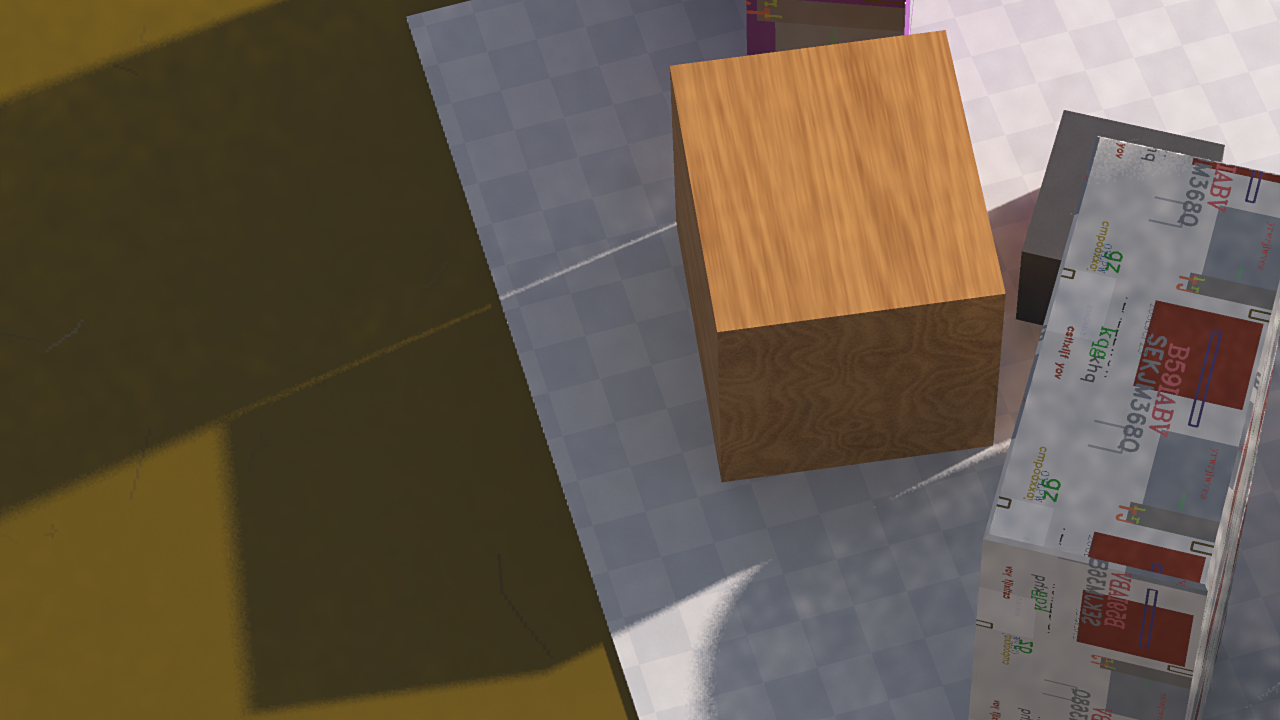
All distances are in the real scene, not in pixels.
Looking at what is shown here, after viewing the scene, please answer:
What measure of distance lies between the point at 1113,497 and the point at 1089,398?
21 mm

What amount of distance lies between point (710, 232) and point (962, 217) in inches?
2.19

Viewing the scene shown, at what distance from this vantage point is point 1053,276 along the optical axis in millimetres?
917

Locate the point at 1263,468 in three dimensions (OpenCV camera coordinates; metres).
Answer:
(0.143, 0.025, 0.912)

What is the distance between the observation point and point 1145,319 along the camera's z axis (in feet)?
2.397

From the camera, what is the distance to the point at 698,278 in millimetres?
900

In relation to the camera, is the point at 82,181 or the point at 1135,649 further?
the point at 82,181

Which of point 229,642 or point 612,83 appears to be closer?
point 229,642

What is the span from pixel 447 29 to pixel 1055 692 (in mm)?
309

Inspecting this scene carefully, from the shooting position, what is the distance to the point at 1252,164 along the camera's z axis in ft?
3.144

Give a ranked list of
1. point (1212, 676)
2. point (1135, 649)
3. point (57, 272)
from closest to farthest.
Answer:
point (1135, 649)
point (1212, 676)
point (57, 272)

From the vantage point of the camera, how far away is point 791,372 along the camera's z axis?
879 mm

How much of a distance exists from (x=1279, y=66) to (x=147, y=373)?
285 mm

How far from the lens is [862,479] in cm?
91.4

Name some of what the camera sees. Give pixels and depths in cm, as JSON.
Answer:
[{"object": "block", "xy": [836, 255], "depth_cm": 87.1}]

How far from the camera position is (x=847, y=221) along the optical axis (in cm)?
87.6

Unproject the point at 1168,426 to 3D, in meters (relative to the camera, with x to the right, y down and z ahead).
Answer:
(0.095, 0.012, 0.718)

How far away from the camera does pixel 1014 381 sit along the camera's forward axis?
92.7 cm
